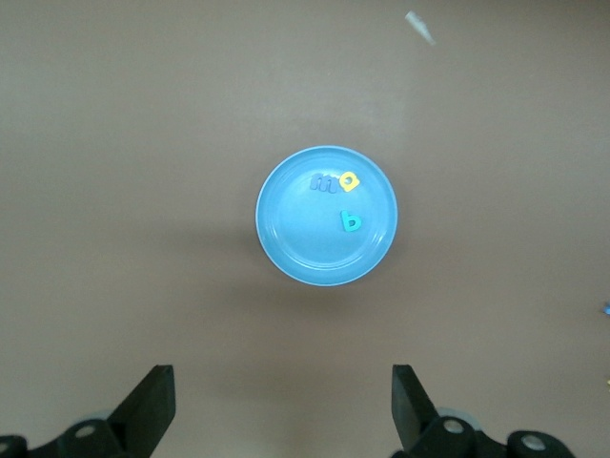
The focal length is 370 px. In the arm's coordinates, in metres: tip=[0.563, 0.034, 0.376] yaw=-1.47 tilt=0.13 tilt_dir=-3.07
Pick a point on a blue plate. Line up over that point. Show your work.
Blue plate: at (296, 239)
Going straight down, the gripper lands at: (301, 220)
Error right in the picture ≈ -0.008 m
Error up in the picture ≈ -0.027 m
Picture right, in the arm's axes = (cos(yaw), sin(yaw)) = (cos(-1.47), sin(-1.47)) = (0.101, -0.995)
Picture up, in the arm's axes = (-sin(yaw), cos(yaw)) = (0.995, 0.101)
Move = error right × picture right + error up × picture up = -0.008 × (0.101, -0.995) + (-0.027) × (0.995, 0.101) = (-0.028, 0.005) m
Goal = tip + move = (0.563, 0.034) + (-0.028, 0.005) = (0.535, 0.039) m
Distance to move = √((-0.028)² + 0.005²) = 0.028 m
Lined up before the move (within 0.02 m)? 0.028 ≥ 0.02, so no
